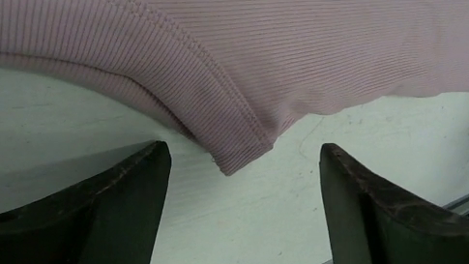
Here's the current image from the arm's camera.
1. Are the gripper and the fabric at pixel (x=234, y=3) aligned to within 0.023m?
no
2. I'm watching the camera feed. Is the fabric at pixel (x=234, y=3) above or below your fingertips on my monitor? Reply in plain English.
The fabric at pixel (x=234, y=3) appears above the fingertips in the picture.
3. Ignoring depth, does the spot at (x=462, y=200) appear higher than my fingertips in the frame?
No.
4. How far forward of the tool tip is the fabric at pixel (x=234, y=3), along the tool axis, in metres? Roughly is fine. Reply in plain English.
In the pointing direction, the distance still to close between the jaws and the fabric at pixel (x=234, y=3) is 0.03m.
